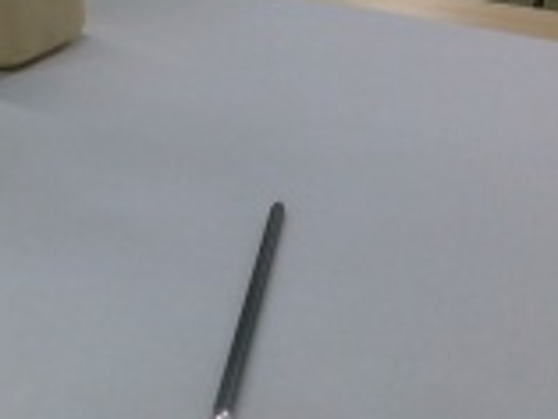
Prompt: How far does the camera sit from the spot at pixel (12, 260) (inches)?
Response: about 11.6in

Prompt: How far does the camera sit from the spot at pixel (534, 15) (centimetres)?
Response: about 55.3cm

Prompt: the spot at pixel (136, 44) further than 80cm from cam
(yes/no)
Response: no

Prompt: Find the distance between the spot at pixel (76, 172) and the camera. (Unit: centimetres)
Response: about 35.2cm

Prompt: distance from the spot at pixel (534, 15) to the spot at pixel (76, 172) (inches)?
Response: about 13.7in

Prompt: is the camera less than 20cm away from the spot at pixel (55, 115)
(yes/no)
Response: no

